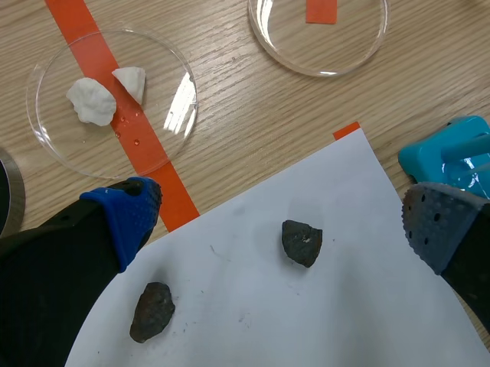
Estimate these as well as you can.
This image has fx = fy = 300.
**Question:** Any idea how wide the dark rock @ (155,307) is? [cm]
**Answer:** 1.9

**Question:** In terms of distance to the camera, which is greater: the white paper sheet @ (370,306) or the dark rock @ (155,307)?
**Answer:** white paper sheet

